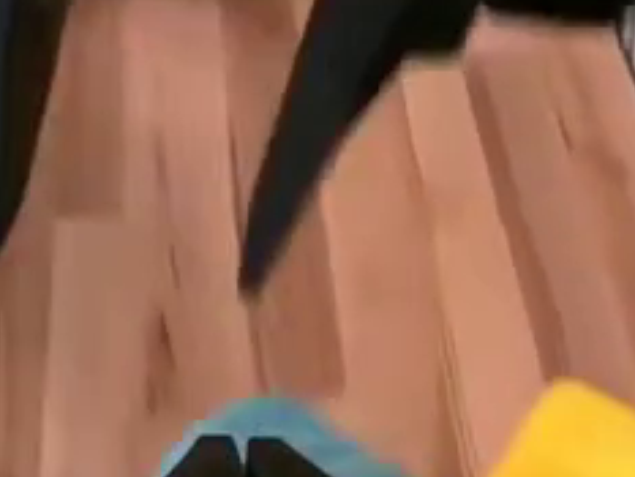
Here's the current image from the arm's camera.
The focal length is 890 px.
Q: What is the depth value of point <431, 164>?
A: It's about 48.0 cm away.
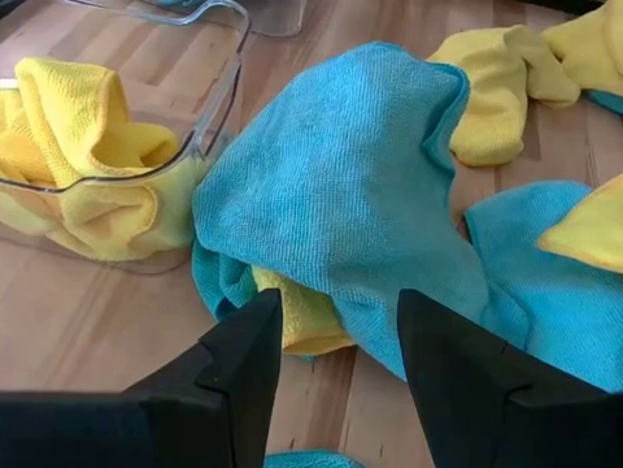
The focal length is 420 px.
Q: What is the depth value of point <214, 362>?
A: It's about 6.6 cm away.
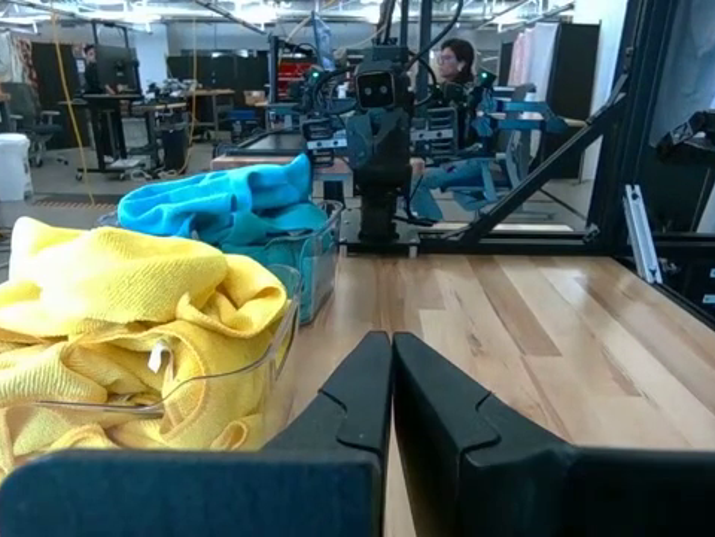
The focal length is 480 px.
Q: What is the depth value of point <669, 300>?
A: It's about 60.4 cm away.
